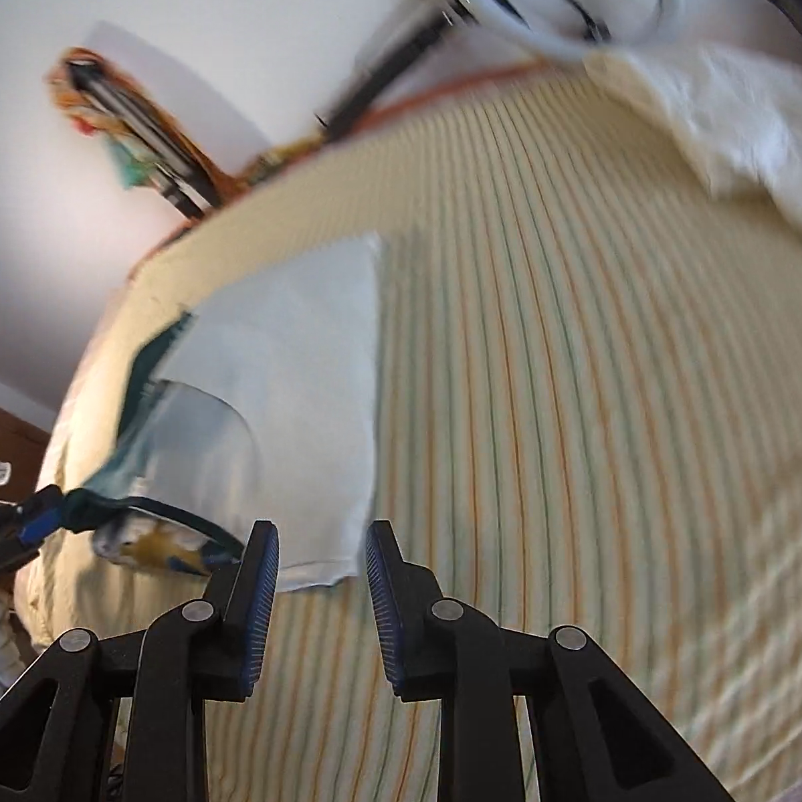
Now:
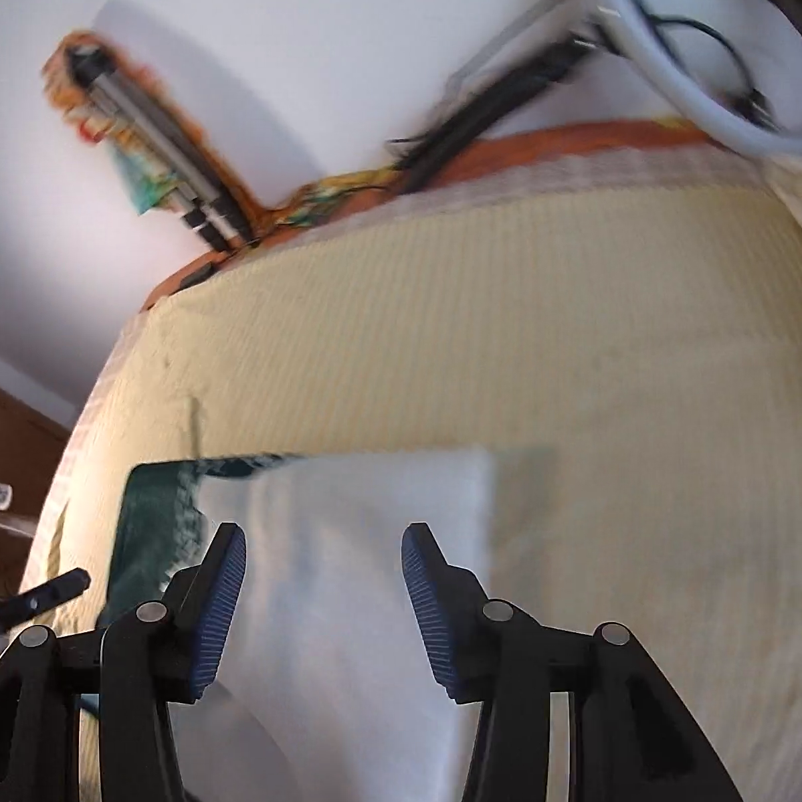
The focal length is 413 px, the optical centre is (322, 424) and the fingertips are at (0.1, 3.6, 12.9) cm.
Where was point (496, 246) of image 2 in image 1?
[389, 156]
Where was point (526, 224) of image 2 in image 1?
[410, 142]
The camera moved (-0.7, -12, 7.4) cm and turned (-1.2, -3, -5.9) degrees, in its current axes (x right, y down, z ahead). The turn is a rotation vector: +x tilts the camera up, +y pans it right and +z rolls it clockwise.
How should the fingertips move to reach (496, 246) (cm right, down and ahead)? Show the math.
In image 1: (389, 156)
Lens distortion: too large to triangulate
Depth ~ 20.3 cm
Right of the camera ~ 9.9 cm
Down from the camera ~ -10.1 cm
Offset = (right, down, depth) - fingertips = (9.9, -10.1, 20.3) - (0.1, 3.6, 12.9) = (9.8, -13.7, 7.4) cm
Between the fingers? no
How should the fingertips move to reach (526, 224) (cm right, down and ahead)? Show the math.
In image 1: (410, 142)
Lens distortion: too large to triangulate
Depth ~ 19.9 cm
Right of the camera ~ 11.9 cm
Down from the camera ~ -11.7 cm
Offset = (right, down, depth) - fingertips = (11.9, -11.7, 19.9) - (0.1, 3.6, 12.9) = (11.8, -15.3, 7.0) cm
Between the fingers? no
